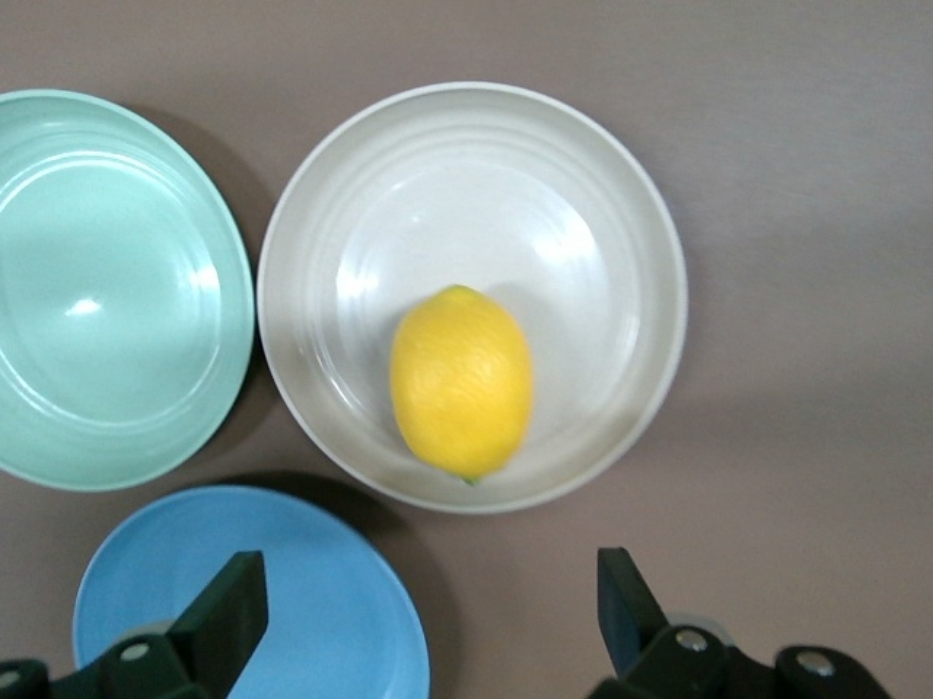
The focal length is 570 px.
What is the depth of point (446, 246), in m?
0.269
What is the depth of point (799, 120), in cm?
24.6
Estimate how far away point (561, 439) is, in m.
0.266
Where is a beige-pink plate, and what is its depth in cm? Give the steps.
Location: (598, 248)
Edge pixels: (473, 83), (473, 513)
Size in pixels = 513 − 83 = 430 px
Real size ≈ 19.1 cm
Depth = focal length × real size / size in pixels = 570 × 19.1 / 430 = 25.3 cm
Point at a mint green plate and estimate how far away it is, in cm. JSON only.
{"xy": [110, 291], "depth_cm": 29.2}
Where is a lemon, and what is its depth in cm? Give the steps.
Location: (462, 380)
Edge pixels: (461, 287), (461, 478)
Size in pixels = 478 − 287 = 191 px
Real size ≈ 7.9 cm
Depth = focal length × real size / size in pixels = 570 × 7.9 / 191 = 23.6 cm
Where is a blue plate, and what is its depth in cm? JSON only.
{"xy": [298, 628], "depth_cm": 29.4}
